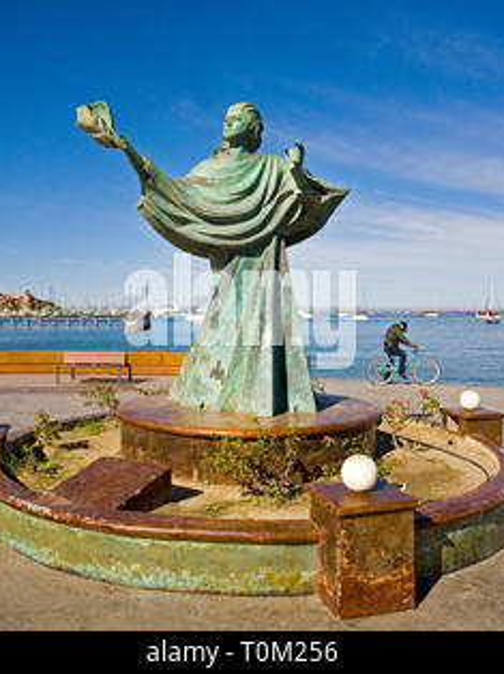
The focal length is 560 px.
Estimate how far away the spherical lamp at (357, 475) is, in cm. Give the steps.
Edge pixels: (359, 453), (359, 492)
Real size ≈ 27.4 cm
Apparent size = 492 − 453 = 39 px
Depth = focal length × real size ÷ apparent size = 560 × 27.4 ÷ 39 = 393.4 cm
